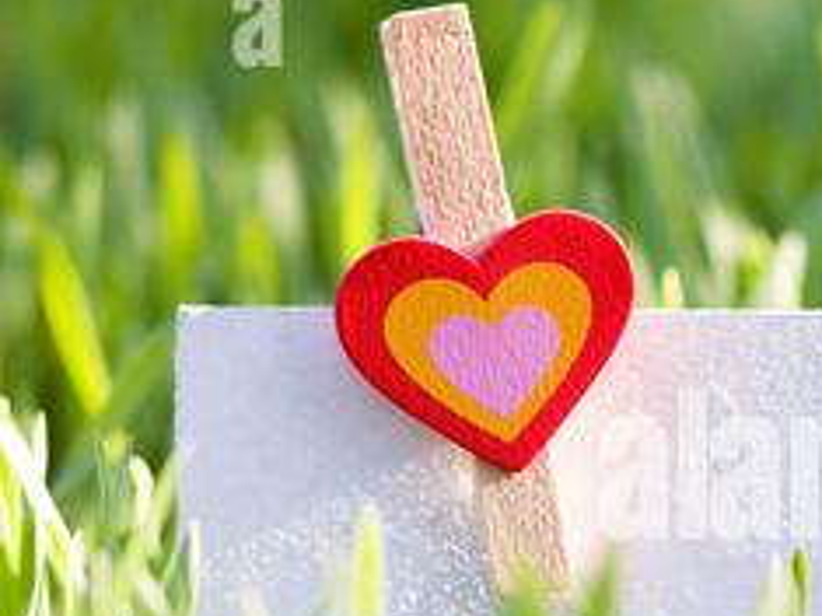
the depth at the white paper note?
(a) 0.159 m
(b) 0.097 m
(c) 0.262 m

(c)

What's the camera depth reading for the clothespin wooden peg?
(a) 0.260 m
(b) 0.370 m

(a)

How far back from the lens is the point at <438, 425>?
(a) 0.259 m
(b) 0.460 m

(a)

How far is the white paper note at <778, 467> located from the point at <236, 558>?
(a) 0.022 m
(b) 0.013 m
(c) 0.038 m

(c)

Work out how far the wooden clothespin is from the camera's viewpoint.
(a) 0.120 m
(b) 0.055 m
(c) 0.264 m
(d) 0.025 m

(c)

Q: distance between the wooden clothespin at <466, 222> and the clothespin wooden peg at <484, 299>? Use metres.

0.007 m

